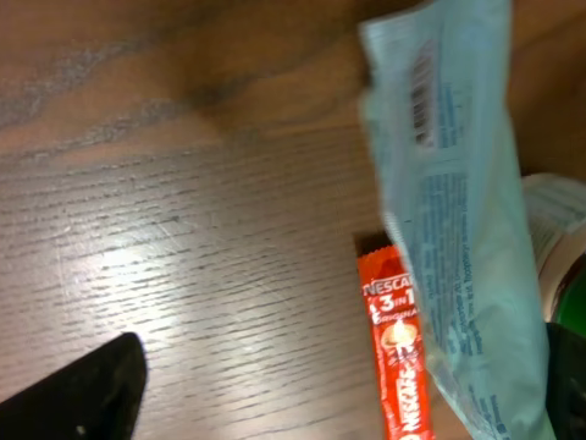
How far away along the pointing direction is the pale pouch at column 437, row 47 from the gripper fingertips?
The pale pouch at column 437, row 47 is 8.9 cm ahead.
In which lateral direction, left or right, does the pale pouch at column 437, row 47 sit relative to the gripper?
Should be right.
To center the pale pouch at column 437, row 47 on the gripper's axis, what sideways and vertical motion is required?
The gripper should go 3.9 cm right and 6.8 cm up.
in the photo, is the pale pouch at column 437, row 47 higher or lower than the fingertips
The pale pouch at column 437, row 47 is higher in the photo.
